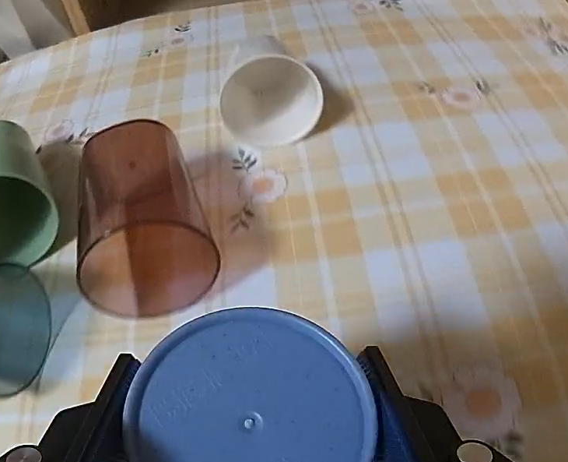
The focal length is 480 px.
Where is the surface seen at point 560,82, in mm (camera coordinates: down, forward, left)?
(-125, 344, -234)

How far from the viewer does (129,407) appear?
0.302 feet

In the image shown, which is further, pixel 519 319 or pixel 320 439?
pixel 519 319

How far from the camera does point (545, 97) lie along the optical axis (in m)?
0.332

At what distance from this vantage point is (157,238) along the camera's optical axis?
0.223 m

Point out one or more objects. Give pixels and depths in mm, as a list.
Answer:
- blue cup (250, 430): 90 mm

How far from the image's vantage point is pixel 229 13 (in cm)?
46.4

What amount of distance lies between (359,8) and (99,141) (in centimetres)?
31.3

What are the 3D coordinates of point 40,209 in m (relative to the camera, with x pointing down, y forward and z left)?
(-0.015, 0.290, 0.160)

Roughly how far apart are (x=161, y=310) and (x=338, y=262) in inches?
3.86

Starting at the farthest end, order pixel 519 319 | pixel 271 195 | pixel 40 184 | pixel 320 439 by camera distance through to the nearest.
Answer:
pixel 271 195, pixel 40 184, pixel 519 319, pixel 320 439

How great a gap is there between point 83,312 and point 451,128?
0.872ft

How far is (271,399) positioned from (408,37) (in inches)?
15.17

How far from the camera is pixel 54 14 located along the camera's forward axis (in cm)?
48.3

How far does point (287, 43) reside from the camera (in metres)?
0.409

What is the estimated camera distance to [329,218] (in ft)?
0.911

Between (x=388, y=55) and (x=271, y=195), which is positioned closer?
(x=271, y=195)

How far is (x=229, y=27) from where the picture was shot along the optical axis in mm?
443
